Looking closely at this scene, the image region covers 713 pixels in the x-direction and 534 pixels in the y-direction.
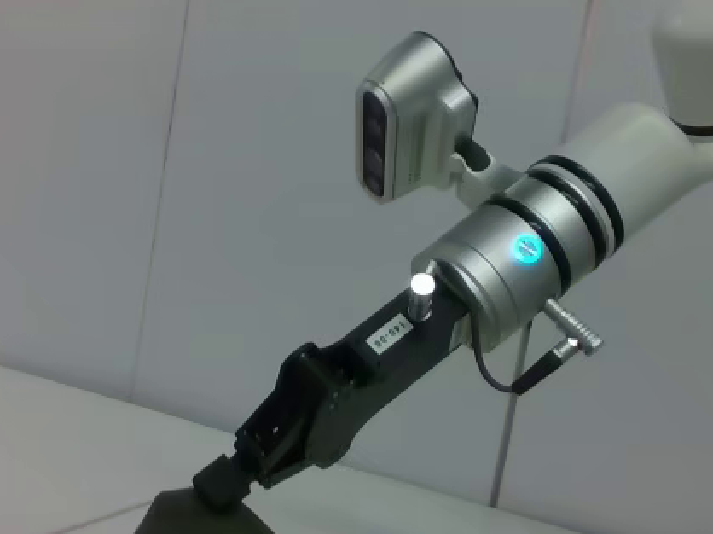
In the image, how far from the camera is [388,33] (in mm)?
848

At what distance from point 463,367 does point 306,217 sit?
7.18 inches

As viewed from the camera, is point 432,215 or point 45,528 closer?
point 45,528

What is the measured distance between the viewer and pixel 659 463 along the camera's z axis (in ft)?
2.56

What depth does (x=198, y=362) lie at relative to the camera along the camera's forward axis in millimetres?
919

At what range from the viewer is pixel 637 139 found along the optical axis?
1.633 feet

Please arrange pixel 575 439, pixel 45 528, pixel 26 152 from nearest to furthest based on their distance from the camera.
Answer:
1. pixel 45 528
2. pixel 575 439
3. pixel 26 152

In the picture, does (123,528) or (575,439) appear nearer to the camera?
(123,528)

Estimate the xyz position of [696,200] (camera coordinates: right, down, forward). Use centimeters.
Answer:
(24.2, -4.7, 77.0)

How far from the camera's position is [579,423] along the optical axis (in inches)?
31.49

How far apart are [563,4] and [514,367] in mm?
275

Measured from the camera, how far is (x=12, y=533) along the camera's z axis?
60.0 cm

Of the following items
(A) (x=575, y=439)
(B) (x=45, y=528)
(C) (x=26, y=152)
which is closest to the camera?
(B) (x=45, y=528)

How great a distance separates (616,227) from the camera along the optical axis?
1.622 feet

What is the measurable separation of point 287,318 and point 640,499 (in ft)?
1.03

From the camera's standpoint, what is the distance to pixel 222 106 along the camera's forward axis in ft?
2.97

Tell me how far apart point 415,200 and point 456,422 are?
18.1cm

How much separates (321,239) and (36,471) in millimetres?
301

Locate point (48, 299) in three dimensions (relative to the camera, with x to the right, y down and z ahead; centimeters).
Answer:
(-29.4, 3.1, 97.9)

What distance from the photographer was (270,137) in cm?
88.8

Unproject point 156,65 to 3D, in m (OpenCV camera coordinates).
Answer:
(-0.179, -0.180, 0.929)

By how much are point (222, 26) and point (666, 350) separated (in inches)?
17.82
